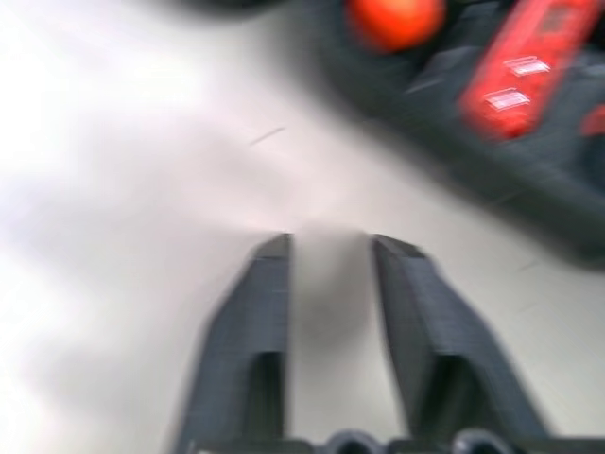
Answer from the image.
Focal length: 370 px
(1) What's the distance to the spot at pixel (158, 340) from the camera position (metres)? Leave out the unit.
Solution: 0.09
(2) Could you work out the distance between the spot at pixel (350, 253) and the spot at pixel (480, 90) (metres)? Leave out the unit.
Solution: 0.05
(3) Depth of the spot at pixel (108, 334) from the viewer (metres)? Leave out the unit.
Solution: 0.09
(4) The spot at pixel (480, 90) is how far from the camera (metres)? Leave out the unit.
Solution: 0.10
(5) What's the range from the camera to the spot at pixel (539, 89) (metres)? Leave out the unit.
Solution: 0.10
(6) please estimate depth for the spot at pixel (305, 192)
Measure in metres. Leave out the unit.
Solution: 0.10
